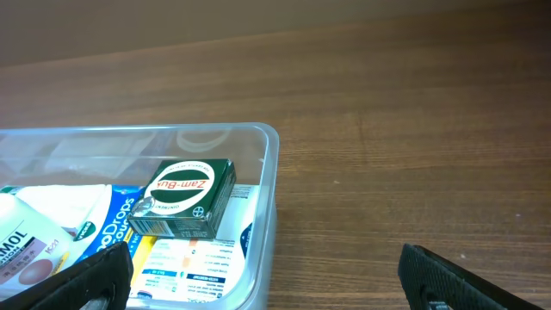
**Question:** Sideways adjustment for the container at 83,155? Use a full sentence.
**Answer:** The side offset from the fingertips to the container at 83,155 works out to 17.6 centimeters to the left.

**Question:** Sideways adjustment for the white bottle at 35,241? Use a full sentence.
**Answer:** The side offset from the fingertips to the white bottle at 35,241 works out to 17.8 centimeters to the left.

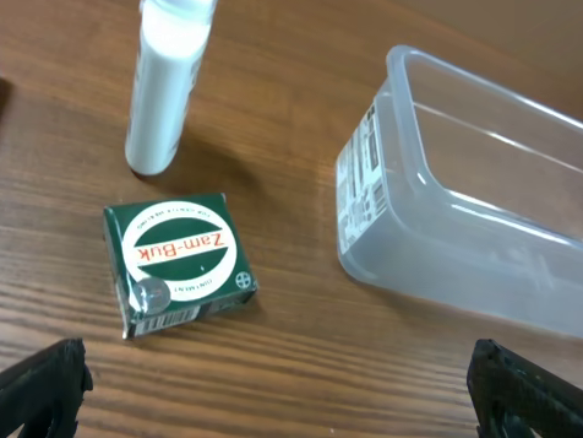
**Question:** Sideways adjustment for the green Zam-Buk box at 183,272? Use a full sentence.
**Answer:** The side offset from the fingertips to the green Zam-Buk box at 183,272 works out to 4.5 centimeters to the left.

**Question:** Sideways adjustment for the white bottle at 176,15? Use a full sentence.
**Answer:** The side offset from the fingertips to the white bottle at 176,15 works out to 4.6 centimeters to the left.

